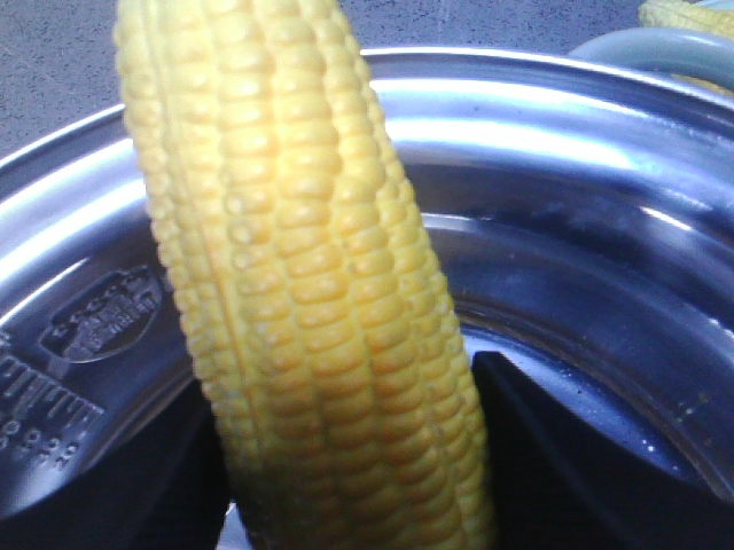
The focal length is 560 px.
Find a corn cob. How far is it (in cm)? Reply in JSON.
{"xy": [319, 323], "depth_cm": 8.2}
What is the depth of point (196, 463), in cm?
7.8
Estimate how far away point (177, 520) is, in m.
0.06
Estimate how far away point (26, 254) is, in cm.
11.1
